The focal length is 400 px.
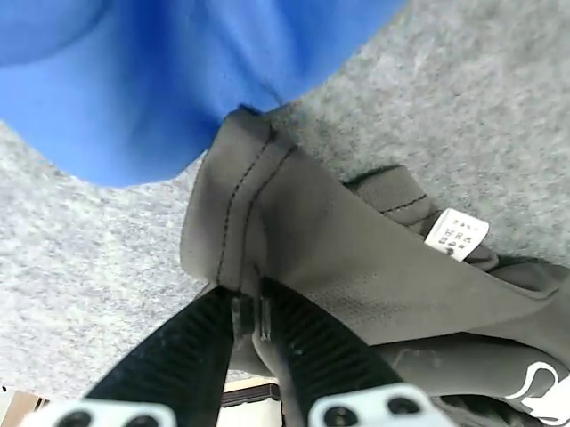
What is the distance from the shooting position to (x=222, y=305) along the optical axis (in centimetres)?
11.0

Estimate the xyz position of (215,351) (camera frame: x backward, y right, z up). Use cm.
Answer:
(-9.5, -1.4, -3.3)

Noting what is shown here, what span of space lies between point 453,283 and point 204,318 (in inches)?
3.65

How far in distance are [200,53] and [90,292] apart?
12.2 cm

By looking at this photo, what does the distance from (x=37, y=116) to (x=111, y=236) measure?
8.1 centimetres

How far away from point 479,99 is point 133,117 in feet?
0.311

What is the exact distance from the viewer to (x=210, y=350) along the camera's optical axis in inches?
3.67

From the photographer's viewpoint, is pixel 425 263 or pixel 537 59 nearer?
pixel 537 59

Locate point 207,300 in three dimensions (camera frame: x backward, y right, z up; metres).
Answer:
(-0.110, -0.018, -0.025)

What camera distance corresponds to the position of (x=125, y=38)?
0.230 feet

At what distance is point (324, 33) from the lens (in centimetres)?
7.9

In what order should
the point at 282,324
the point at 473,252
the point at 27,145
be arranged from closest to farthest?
the point at 282,324, the point at 27,145, the point at 473,252

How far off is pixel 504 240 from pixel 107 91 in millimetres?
149

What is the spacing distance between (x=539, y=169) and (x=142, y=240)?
0.463ft

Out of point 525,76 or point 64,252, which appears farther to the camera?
point 64,252

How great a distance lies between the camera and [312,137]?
0.123 metres

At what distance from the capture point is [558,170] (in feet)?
0.444

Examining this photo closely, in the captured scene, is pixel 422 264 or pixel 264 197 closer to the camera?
pixel 264 197

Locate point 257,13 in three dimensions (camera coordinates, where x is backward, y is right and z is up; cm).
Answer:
(-8.7, -0.4, 4.2)

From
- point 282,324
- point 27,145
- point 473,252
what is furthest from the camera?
point 473,252

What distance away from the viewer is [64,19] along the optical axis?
57 mm

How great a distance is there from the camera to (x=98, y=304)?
17.9 centimetres

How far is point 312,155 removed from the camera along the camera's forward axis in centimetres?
12.7
